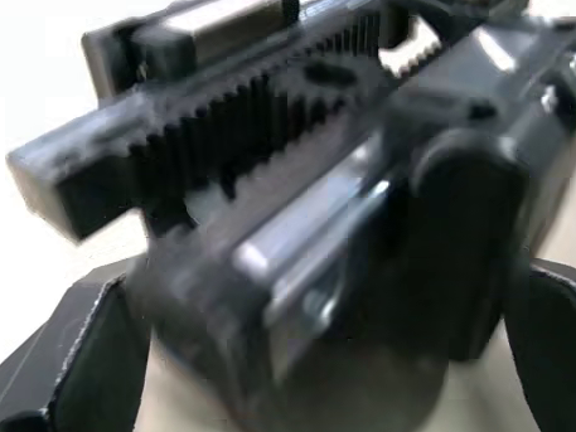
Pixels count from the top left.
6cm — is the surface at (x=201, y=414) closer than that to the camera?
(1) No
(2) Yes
1
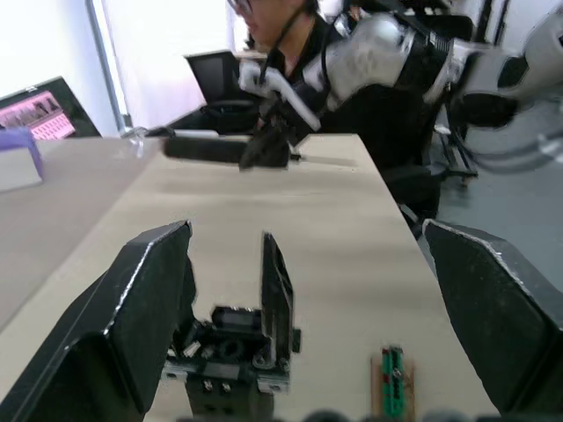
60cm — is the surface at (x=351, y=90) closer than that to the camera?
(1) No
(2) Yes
2
